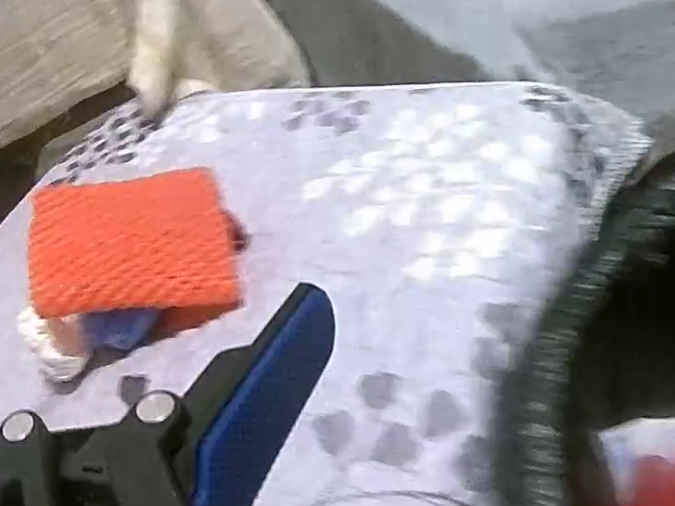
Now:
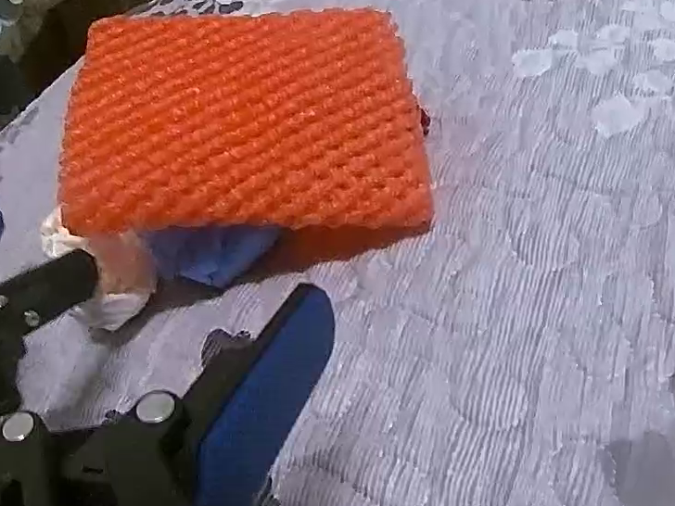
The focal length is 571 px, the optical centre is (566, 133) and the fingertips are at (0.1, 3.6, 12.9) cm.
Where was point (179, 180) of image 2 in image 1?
[96, 284]
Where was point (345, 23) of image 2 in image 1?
[183, 180]
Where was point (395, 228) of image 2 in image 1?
[218, 306]
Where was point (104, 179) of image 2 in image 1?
[54, 286]
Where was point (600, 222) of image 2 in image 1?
[337, 293]
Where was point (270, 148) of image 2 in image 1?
[145, 262]
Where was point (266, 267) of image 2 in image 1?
[153, 335]
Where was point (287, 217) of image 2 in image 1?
[157, 302]
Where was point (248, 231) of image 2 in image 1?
[138, 312]
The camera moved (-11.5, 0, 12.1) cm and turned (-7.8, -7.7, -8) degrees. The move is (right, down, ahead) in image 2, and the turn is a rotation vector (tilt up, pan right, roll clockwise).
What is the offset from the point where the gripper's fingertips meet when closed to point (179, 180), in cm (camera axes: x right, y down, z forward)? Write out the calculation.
In image 1: (96, 284)
Lens distortion: too large to triangulate
Depth ≈ 15.7 cm
Right of the camera ≈ -12.8 cm
Down from the camera ≈ 1.5 cm
Offset = (right, down, depth) − fingertips = (-12.8, 1.5, 15.7) − (0.1, 3.6, 12.9) = (-12.9, -2.1, 2.8) cm
Between the fingers? no
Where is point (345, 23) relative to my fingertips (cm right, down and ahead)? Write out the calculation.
In image 1: (183, 180)
Lens distortion: too large to triangulate
Depth ≈ 23.0 cm
Right of the camera ≈ -9.5 cm
Down from the camera ≈ -4.8 cm
Offset = (right, down, depth) − fingertips = (-9.5, -4.8, 23.0) − (0.1, 3.6, 12.9) = (-9.6, -8.4, 10.1) cm
Between the fingers? no
